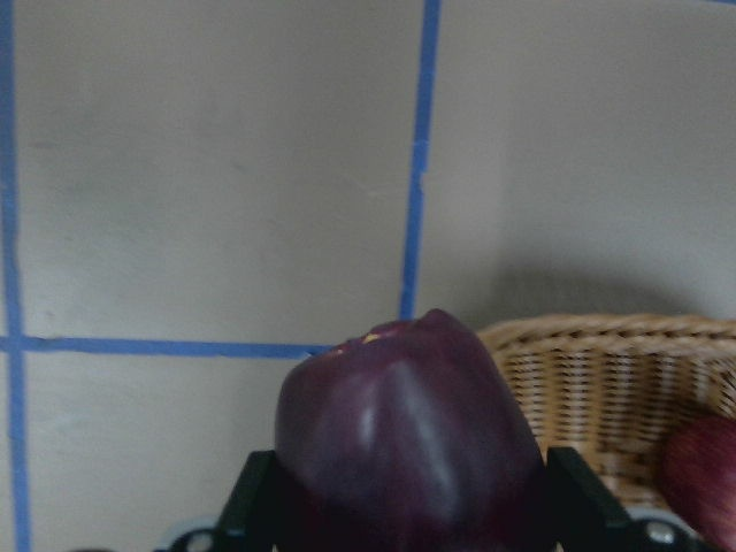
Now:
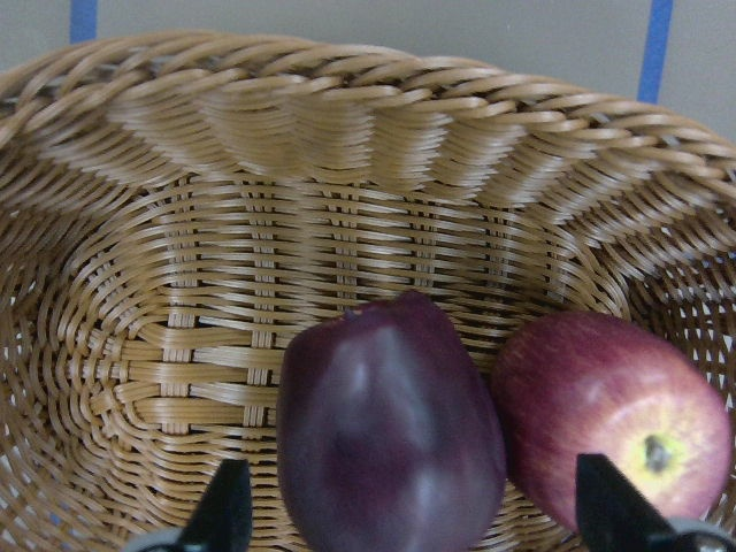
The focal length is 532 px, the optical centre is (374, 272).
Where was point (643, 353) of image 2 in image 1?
out of view
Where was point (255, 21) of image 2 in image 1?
[513, 252]
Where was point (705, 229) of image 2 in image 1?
out of view
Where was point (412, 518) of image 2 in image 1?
out of view
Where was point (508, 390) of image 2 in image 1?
[685, 474]
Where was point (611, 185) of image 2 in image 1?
out of view
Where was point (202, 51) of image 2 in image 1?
[552, 330]
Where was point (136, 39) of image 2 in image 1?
[518, 327]
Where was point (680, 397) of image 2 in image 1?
out of view
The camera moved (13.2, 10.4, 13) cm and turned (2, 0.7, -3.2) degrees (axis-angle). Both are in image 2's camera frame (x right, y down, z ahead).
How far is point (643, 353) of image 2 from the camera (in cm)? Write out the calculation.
Match in image 1: out of view, so can't triangulate
Estimated depth ≈ 18.1 cm
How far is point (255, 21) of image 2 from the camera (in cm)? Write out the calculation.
Match in image 1: (513, 252)
Lens distortion: small
Without the rotation = (513, 252) rotated by (-2, -0.7, 3.2) degrees = (506, 278)
Parallax in y = 278 − 21 = 257 px
Pixels from centre = 278 − 272 = 6 px
Depth = (focal length × move down − pixels from centre × move ahead) ÷ parallax = (532 × 10.4 − 6 × 13) ÷ 257 = (5532.8 − 78) ÷ 257 = 5454.8 ÷ 257 = 21.2 cm
